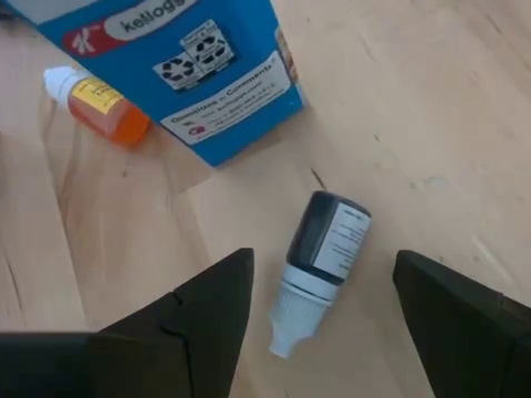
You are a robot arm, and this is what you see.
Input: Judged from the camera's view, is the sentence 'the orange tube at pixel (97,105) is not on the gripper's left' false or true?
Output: False.
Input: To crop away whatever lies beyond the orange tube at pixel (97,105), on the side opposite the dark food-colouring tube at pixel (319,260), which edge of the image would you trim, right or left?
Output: Left.
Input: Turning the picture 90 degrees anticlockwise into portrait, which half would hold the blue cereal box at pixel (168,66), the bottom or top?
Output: Bottom.
